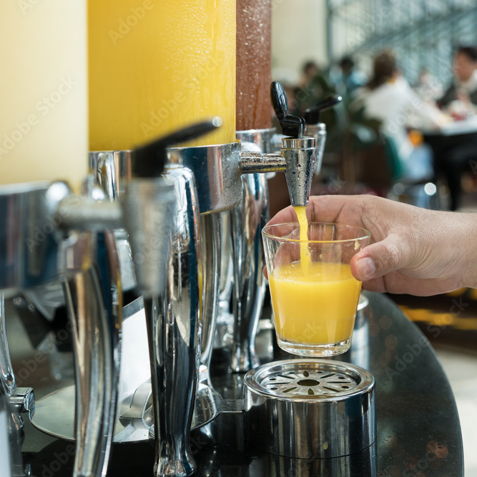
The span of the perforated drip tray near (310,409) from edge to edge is 9.9 cm.
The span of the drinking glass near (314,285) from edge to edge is 7.0 cm.
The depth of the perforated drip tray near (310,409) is 76.0 cm.
